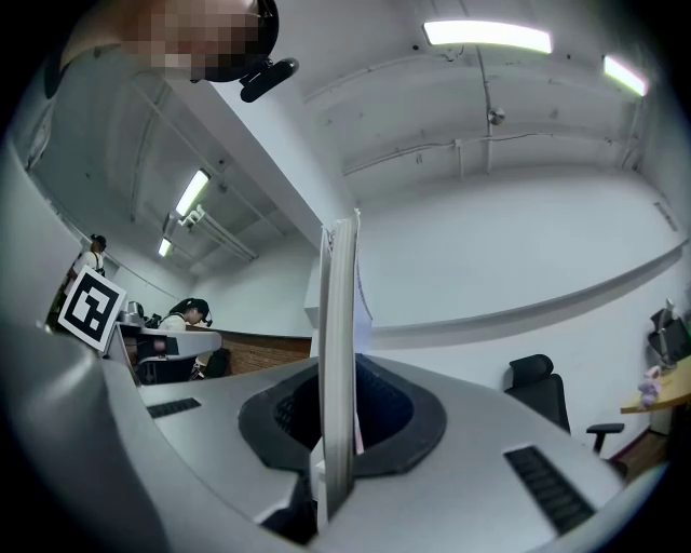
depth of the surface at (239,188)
approx. 2.10 m
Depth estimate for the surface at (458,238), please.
approx. 1.22 m
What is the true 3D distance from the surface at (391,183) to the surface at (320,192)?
approx. 1.07 m
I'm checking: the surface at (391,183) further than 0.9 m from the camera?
yep
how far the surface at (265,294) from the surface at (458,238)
approx. 2.37 m
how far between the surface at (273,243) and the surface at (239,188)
approx. 1.12 m
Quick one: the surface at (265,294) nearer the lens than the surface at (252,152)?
nope
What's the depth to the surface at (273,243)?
approx. 2.84 m
